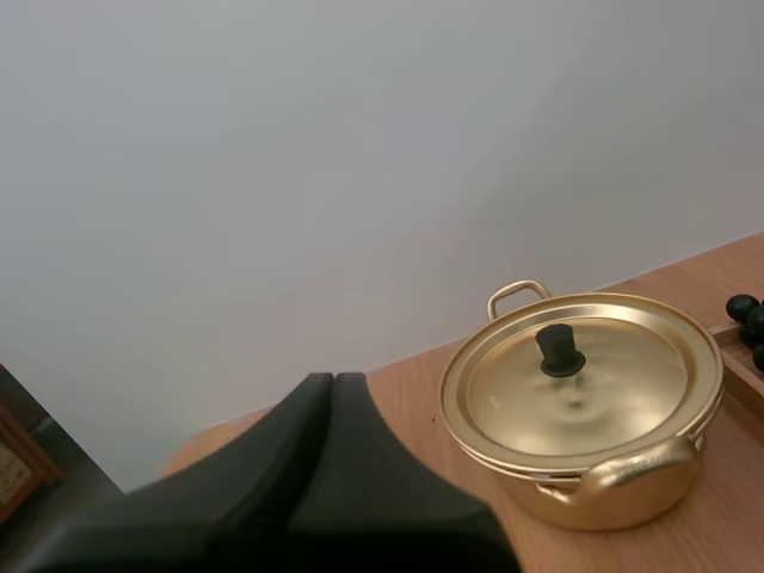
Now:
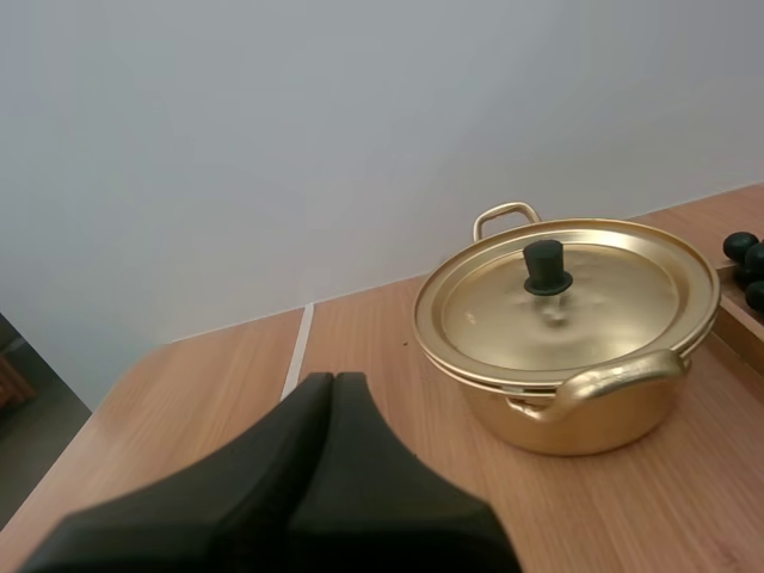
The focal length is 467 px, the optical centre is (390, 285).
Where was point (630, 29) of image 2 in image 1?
[613, 111]
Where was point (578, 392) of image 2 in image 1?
[601, 480]
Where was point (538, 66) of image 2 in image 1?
[533, 150]
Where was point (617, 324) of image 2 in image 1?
[632, 402]
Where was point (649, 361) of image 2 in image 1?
[662, 449]
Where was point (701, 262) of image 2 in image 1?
[704, 336]
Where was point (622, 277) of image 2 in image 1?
[632, 354]
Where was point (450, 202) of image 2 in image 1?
[463, 277]
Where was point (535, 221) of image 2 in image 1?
[545, 297]
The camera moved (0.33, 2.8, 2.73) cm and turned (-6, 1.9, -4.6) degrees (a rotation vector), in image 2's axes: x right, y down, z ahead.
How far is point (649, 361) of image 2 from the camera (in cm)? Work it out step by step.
In image 1: (662, 449)
Lens distortion: small
Without the rotation = (662, 449) rotated by (6, -1.9, 4.6) degrees = (622, 413)
Shift in y = 413 - 361 = 52 px
Pixels from centre = 413 - 285 = 128 px
Depth = (focal length × move down - pixels from centre × move ahead) / shift = (467 × 2.8 - 128 × 2.73) / 52 = (1307.6 - 349.44) / 52 = 958.16 / 52 = 18.4 cm
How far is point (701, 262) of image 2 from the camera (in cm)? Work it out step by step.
In image 1: (704, 336)
Lens distortion: small
Without the rotation = (704, 336) rotated by (6, -1.9, 4.6) degrees = (676, 310)
Shift in y = 310 - 262 = 48 px
Pixels from centre = 310 - 285 = 25 px
Depth = (focal length × move down - pixels from centre × move ahead) / shift = (467 × 2.8 - 25 × 2.73) / 48 = (1307.6 - 68.25) / 48 = 1239.35 / 48 = 25.8 cm
